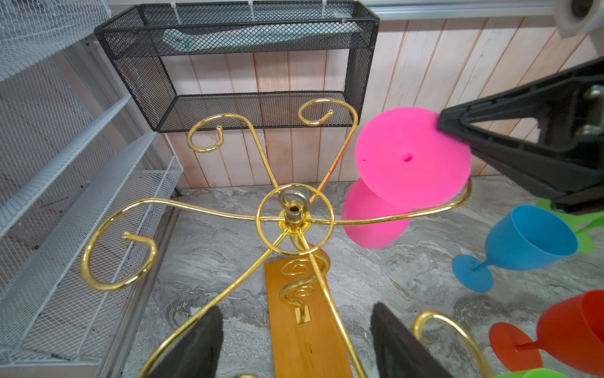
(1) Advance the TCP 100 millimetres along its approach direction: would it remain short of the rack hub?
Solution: no
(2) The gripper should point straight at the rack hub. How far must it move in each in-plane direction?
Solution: 1 millimetre right; 11 millimetres up
